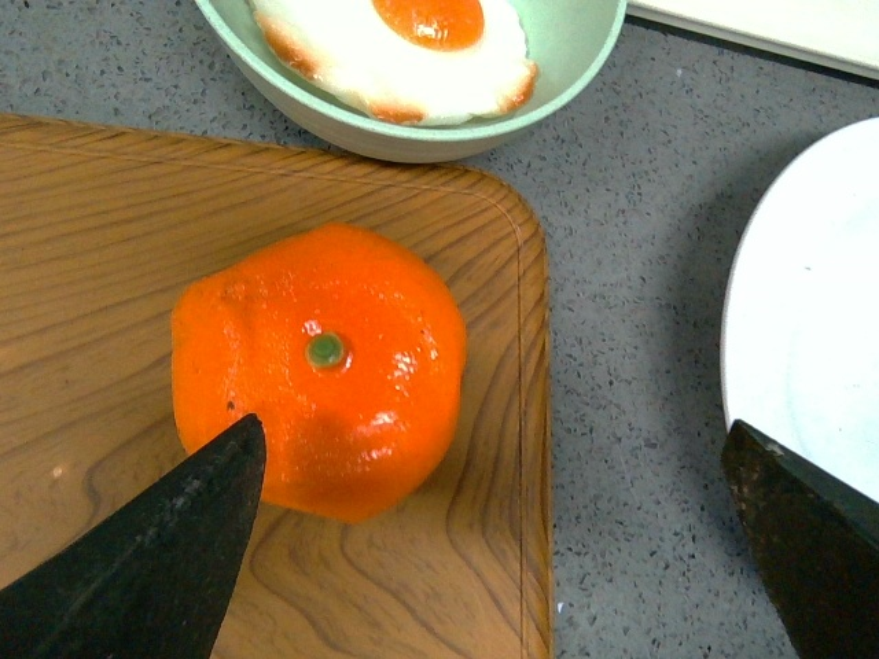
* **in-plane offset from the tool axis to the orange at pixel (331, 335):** left by 0.033 m; up by 0.009 m
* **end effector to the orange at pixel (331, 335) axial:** 0.022 m
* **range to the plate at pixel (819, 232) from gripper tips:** 0.180 m
